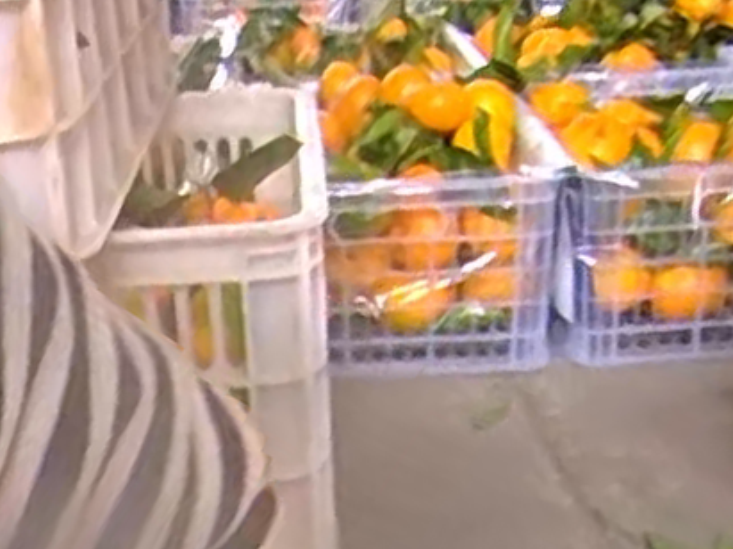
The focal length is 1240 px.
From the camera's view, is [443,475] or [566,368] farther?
[566,368]

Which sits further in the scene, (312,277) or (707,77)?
(707,77)

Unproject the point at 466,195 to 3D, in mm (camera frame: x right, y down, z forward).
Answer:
(79, -63, 1017)

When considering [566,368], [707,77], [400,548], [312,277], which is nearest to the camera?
[312,277]

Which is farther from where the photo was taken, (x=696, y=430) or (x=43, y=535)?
(x=696, y=430)

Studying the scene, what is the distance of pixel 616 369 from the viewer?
106.9cm

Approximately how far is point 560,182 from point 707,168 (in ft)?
0.364

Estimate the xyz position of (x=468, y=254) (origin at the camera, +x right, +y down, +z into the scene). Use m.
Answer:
(0.083, -0.016, 1.037)

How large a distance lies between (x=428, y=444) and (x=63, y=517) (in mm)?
729

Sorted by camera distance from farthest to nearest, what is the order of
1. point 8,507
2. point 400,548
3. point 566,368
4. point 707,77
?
1. point 707,77
2. point 566,368
3. point 400,548
4. point 8,507

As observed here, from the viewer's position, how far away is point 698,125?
1.171m

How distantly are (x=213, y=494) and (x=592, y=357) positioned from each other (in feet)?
2.689

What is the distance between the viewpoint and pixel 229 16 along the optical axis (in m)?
2.033

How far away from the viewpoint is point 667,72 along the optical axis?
1.330 metres

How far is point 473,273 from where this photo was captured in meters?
1.031

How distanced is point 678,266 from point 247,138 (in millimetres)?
380

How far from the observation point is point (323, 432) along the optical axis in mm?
703

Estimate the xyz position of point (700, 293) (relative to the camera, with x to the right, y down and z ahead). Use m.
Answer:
(0.276, 0.017, 1.060)

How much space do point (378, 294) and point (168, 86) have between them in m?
0.264

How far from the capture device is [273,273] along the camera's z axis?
0.631 meters

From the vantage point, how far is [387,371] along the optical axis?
3.486 ft

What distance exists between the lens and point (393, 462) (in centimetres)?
94.2

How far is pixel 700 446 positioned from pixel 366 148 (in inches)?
14.23
